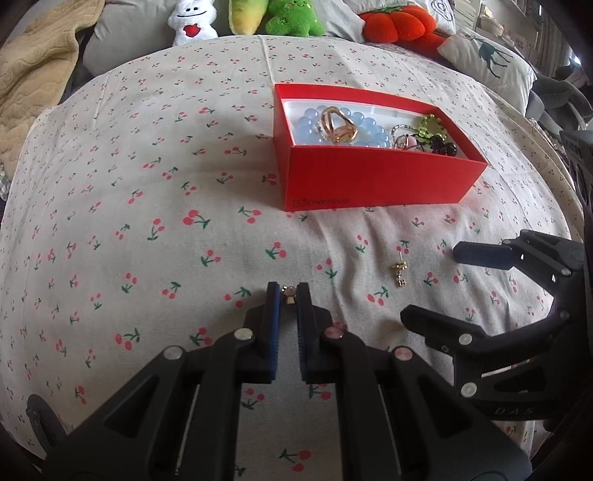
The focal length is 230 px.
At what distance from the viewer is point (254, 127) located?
20.0 centimetres

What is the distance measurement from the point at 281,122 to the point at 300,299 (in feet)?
0.367

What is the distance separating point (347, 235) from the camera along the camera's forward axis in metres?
0.148

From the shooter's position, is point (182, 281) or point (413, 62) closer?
point (182, 281)

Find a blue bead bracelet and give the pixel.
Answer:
[368,123]

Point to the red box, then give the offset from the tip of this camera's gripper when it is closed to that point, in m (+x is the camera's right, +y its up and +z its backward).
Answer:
(374, 181), offset (0.059, 0.069, -0.011)

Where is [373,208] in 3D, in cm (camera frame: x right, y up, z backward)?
(6.6, 1.9, -16.5)

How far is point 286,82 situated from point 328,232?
0.797 feet

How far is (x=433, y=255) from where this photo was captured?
14.3 centimetres

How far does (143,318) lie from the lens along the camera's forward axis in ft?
0.348

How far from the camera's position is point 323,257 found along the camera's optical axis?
0.136m

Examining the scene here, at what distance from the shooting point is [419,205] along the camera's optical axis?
0.169 m

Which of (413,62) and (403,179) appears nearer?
(403,179)

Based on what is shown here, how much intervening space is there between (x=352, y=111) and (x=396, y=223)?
102 millimetres

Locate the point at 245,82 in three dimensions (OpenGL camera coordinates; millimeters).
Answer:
(-58, 211, -265)

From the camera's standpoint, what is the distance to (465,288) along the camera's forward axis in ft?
0.422

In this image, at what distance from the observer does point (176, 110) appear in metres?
0.215

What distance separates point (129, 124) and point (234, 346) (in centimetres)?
28.1

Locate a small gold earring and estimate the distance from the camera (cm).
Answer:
(288,295), 12.0 cm
